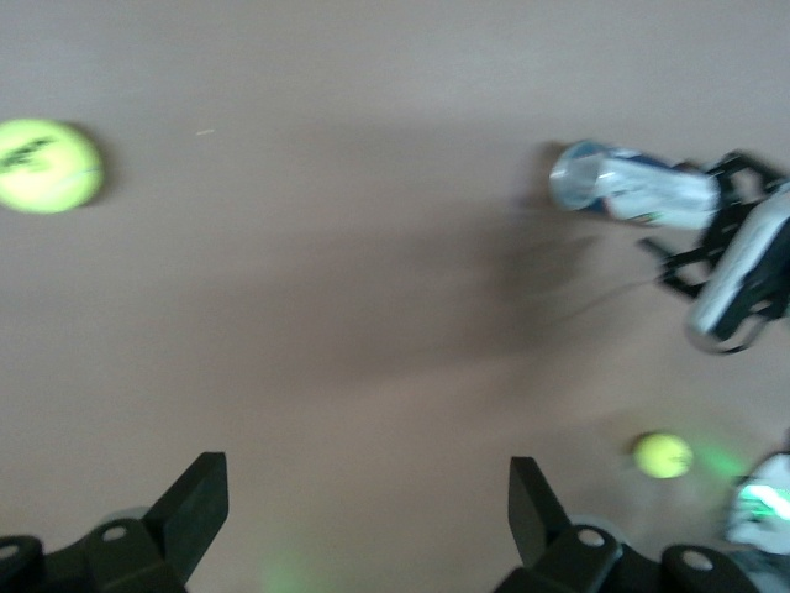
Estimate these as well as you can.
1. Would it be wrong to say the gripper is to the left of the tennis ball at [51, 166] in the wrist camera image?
Yes
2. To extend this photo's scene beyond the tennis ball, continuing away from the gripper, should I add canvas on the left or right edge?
Left
